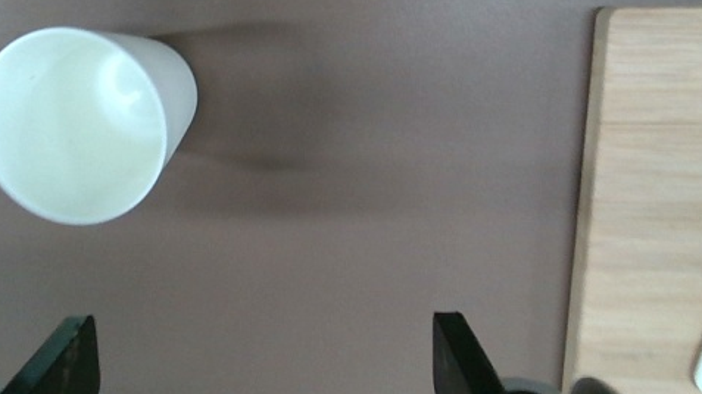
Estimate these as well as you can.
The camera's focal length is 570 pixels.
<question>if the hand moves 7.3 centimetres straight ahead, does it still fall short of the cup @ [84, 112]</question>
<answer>yes</answer>
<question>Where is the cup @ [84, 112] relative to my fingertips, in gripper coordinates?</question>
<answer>Move the gripper 96 millimetres to the left, 47 millimetres up and 125 millimetres forward.</answer>
